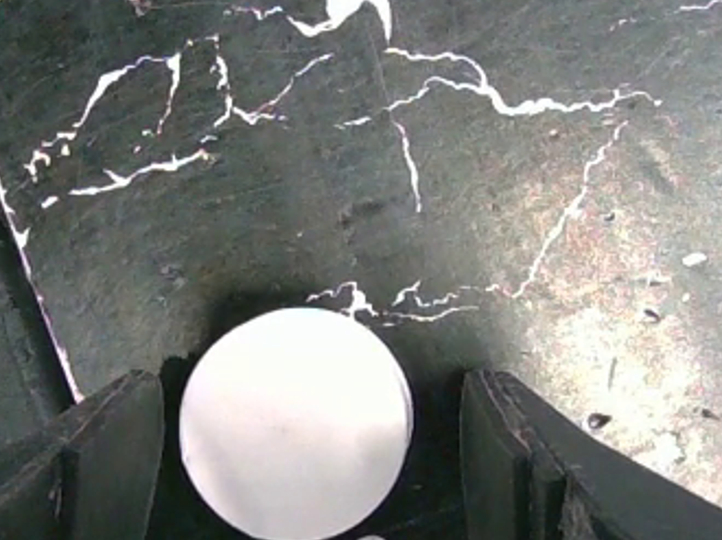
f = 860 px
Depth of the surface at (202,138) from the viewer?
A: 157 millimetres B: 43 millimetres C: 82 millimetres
A
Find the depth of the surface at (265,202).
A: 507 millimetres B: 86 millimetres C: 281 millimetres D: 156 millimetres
D
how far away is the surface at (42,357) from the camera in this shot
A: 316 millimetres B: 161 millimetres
B
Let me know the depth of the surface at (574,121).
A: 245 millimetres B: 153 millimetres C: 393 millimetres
B
